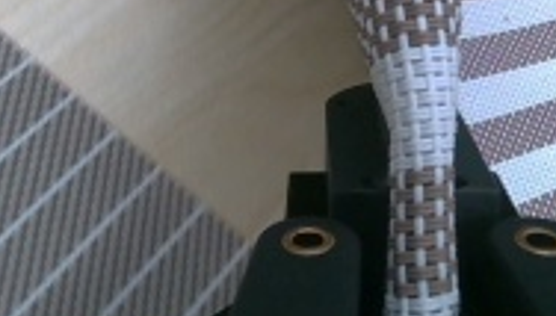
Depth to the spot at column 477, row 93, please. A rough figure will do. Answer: 17 centimeters
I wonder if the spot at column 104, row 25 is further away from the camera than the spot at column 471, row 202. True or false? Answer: True
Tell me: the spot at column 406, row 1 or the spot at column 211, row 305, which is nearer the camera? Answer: The spot at column 406, row 1
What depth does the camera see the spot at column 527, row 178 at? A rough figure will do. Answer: 17 centimeters
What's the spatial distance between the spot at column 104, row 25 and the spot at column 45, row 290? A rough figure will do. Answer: 6 centimeters
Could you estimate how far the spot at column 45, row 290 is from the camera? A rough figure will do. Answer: 14 centimeters
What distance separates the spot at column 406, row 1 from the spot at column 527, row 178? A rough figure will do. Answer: 10 centimeters
